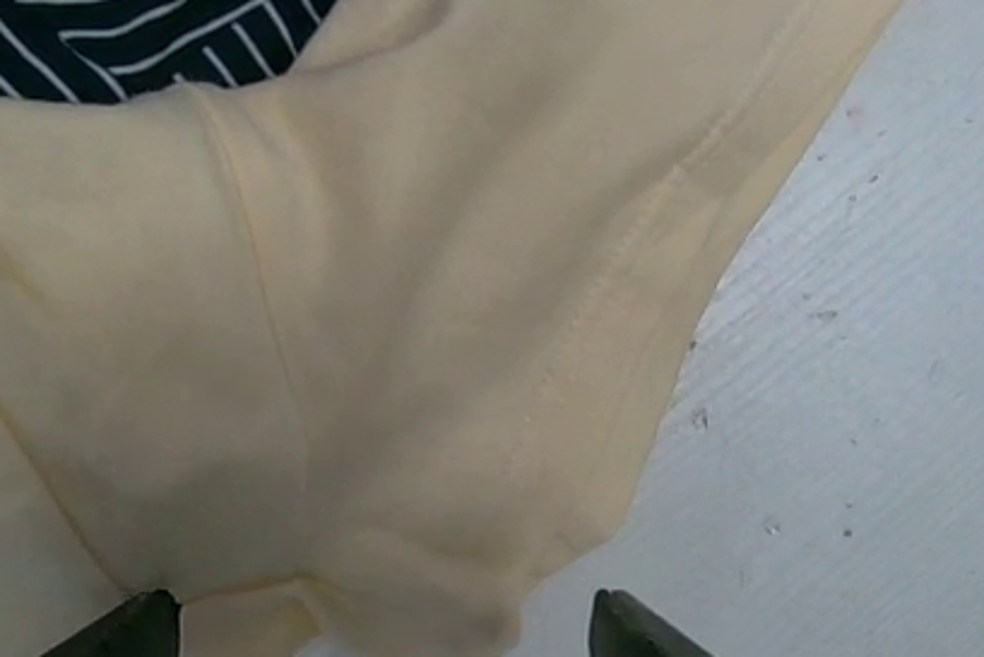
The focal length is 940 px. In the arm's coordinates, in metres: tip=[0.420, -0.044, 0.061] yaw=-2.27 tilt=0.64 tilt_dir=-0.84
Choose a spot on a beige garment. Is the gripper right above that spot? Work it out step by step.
Beige garment: pixel (309, 352)
Going straight down, the gripper lands at: (381, 568)
Gap right in the image ≈ -0.012 m
Gap up in the image ≈ 0.039 m
Image right, in the arm's axes = (cos(yaw), sin(yaw)) = (cos(-2.27), sin(-2.27)) = (-0.644, -0.765)
Image up, in the arm's axes = (-sin(yaw), cos(yaw)) = (0.765, -0.644)
Move = gap right · image right + gap up · image up = -0.012 · (-0.644, -0.765) + 0.039 · (0.765, -0.644) = (0.038, -0.016) m
Target = tip + move = (0.420, -0.044) + (0.038, -0.016) = (0.458, -0.060) m
Distance to move = √(0.038² + (-0.016)²) = 0.041 m
Lined up (within 0.02 m)? 0.041 ≥ 0.02, so no
